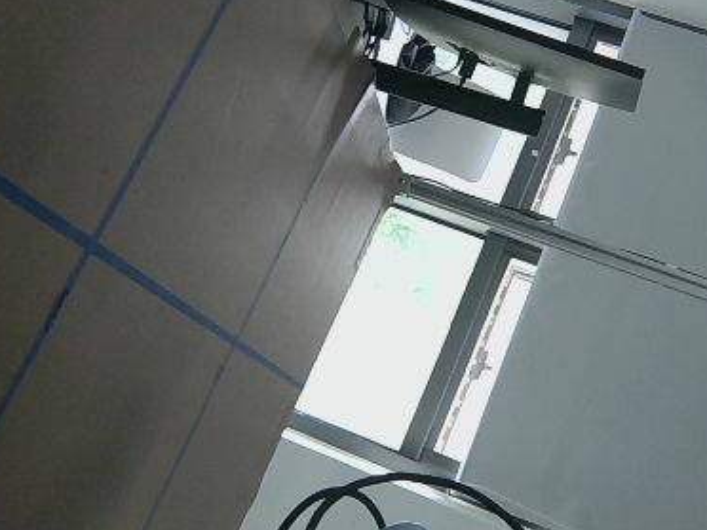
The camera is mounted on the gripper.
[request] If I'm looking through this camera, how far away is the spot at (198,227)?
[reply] It's about 84.7 cm away.
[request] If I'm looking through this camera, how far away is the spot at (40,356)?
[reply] It's about 69.4 cm away.
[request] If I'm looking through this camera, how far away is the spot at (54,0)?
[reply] It's about 57.5 cm away.
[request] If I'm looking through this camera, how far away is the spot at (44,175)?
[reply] It's about 62.8 cm away.
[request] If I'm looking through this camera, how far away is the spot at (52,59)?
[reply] It's about 59.2 cm away.
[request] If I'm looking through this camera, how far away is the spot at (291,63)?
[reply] It's about 92.0 cm away.
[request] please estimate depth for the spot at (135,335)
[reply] It's roughly 80.8 cm from the lens.
